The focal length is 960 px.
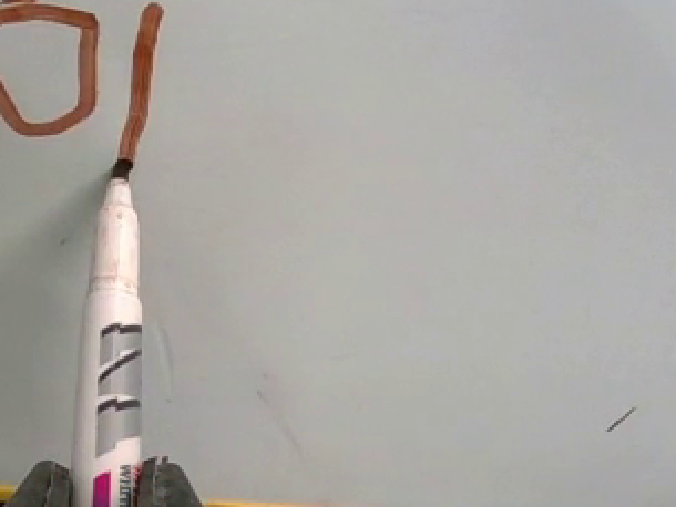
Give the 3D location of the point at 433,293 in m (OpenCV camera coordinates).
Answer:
(0.020, 0.009, 0.220)

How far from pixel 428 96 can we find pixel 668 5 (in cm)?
4.2

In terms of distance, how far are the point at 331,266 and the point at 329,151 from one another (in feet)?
0.099

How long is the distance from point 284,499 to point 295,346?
0.062 meters

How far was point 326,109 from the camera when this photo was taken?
18.2cm

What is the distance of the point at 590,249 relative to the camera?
0.722 ft

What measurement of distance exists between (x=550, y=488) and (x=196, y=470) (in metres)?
0.103

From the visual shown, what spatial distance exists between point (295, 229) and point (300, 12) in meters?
0.048

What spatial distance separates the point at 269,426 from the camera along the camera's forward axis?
0.794 ft

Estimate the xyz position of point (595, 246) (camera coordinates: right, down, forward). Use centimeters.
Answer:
(5.4, -0.1, 22.0)

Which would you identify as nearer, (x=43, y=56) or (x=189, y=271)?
(x=43, y=56)

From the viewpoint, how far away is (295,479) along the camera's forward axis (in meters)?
0.258

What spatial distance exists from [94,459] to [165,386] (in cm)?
9.4

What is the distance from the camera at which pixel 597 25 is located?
0.183 meters

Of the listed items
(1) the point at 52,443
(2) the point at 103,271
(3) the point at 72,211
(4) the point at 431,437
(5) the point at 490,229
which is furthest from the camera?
(4) the point at 431,437

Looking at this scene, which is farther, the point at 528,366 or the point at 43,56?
the point at 528,366

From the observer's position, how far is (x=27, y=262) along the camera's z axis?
0.191m

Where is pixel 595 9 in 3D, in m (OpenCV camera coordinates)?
(0.042, -0.041, 0.180)

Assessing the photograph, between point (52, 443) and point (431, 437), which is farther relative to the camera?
point (431, 437)

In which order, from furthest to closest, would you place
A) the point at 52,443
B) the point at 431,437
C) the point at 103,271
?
the point at 431,437 > the point at 52,443 > the point at 103,271

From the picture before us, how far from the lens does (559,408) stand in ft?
0.844

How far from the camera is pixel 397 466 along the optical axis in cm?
26.2

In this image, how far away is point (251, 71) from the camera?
173mm
